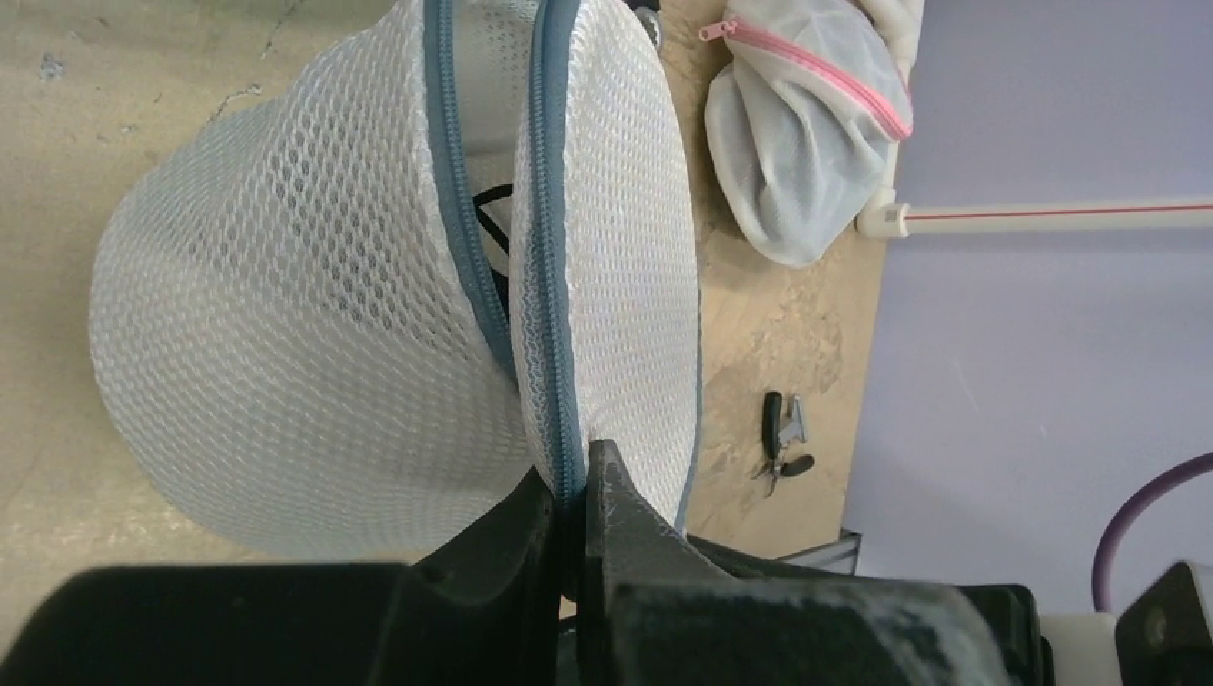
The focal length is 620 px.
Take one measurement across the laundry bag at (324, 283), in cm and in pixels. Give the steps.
Real size ~ 16.7 cm
Edges: (90, 306), (694, 248)
Size in the image = sqrt((694 - 90)**2 + (306 - 248)**2) = 607 px
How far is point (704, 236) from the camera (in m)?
0.437
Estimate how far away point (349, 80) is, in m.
0.116
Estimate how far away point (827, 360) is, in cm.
61.3
